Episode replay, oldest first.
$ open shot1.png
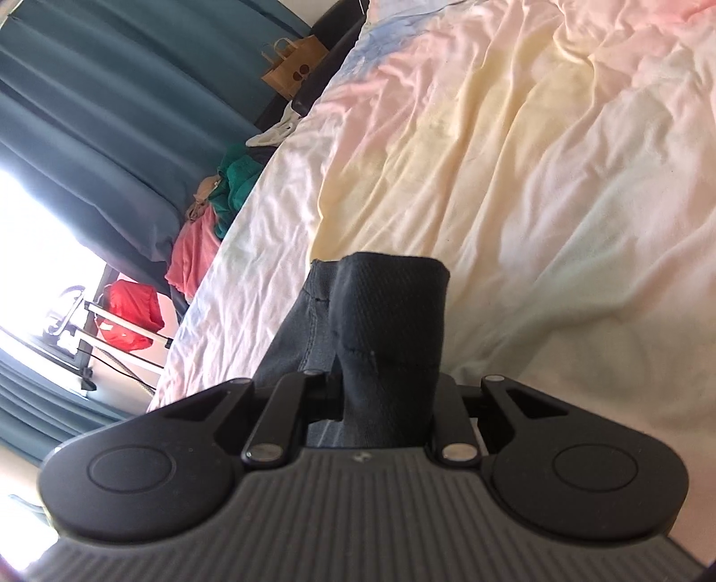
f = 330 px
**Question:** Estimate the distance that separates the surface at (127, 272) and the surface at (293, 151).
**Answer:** 46.3 inches

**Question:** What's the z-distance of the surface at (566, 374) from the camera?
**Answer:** 5.3 inches

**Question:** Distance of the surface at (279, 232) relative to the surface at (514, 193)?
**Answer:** 13.7 inches

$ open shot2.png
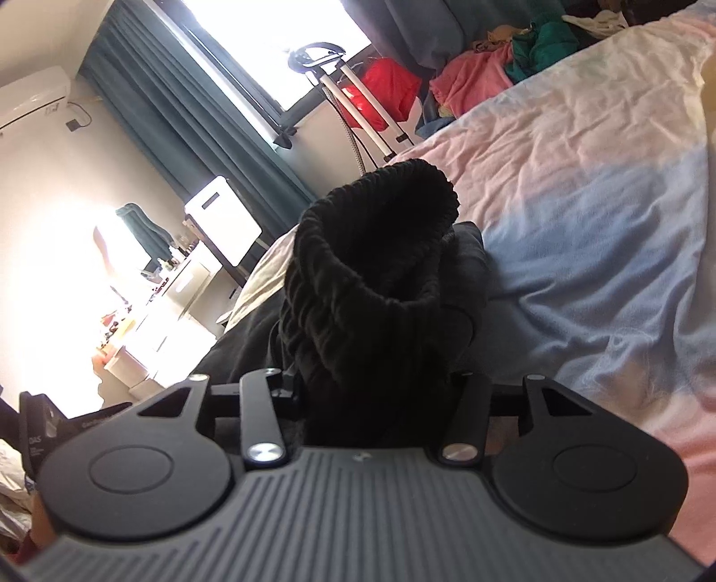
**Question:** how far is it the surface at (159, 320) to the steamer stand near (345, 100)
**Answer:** 43.9 inches

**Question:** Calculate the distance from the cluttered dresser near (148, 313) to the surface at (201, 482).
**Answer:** 54.8 inches

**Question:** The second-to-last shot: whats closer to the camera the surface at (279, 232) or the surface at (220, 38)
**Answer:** The surface at (279, 232)

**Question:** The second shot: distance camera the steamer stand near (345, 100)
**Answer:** 41.8 inches

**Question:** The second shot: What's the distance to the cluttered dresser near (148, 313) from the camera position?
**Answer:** 45.0 inches

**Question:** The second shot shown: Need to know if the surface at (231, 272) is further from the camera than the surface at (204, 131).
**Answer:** No

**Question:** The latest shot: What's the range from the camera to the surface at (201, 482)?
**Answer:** 1.8 inches

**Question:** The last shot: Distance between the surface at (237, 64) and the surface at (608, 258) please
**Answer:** 80.7 inches

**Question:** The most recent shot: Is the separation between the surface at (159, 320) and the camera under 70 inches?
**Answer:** Yes

